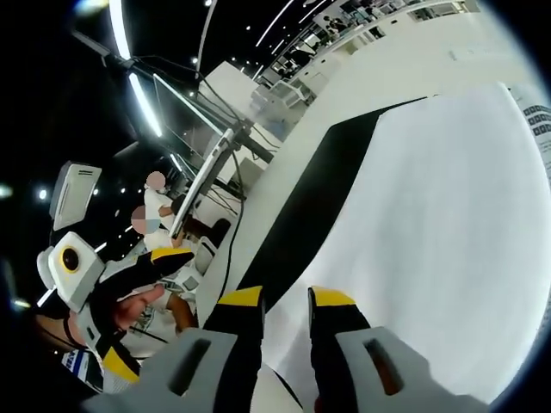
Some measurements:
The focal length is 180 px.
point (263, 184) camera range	37.4 centimeters
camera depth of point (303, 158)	28.2 centimeters
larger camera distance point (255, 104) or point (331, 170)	point (255, 104)
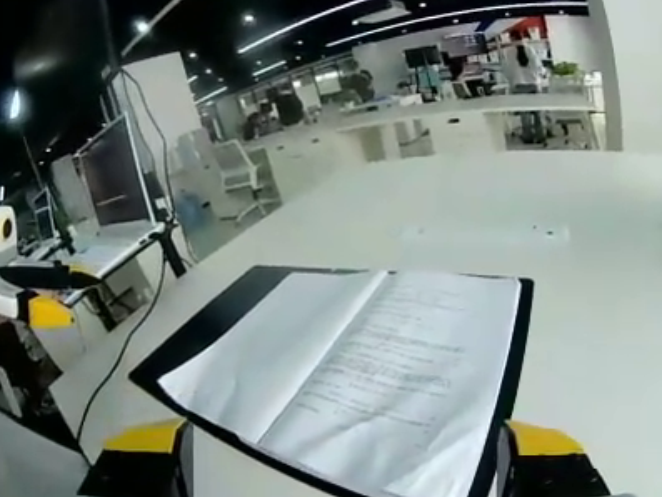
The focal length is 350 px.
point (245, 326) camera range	47.6 centimeters
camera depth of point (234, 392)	34.9 centimeters
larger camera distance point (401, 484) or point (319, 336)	point (319, 336)
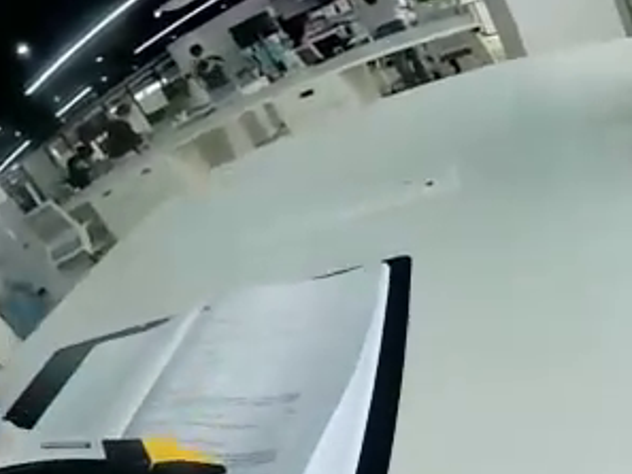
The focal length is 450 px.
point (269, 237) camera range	53.5 centimeters
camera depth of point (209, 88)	525.8 centimeters
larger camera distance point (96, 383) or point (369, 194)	point (369, 194)
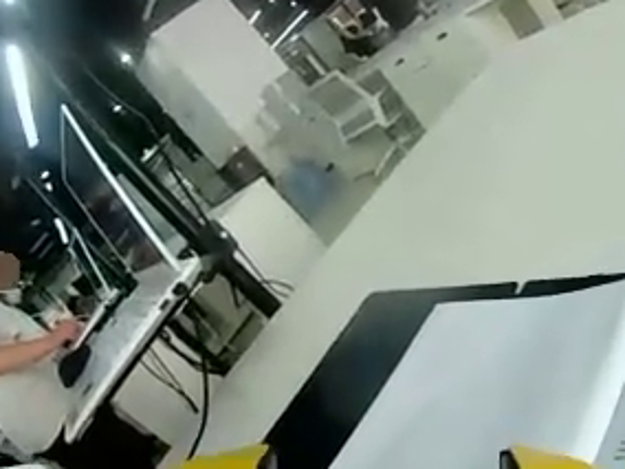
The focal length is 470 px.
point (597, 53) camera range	50.7 centimeters
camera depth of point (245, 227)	195.8 centimeters
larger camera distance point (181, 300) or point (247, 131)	point (247, 131)
